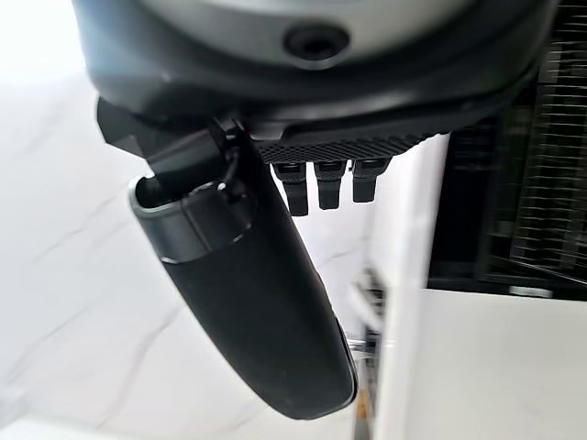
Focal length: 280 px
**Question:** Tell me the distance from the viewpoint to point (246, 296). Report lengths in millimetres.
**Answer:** 63 mm

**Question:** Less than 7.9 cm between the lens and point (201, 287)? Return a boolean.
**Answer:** true

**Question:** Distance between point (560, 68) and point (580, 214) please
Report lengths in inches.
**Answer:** 10.1 in

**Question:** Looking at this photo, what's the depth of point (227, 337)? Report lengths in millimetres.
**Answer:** 69 mm

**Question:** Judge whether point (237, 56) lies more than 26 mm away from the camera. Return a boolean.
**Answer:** true

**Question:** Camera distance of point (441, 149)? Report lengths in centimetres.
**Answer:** 49.2 cm

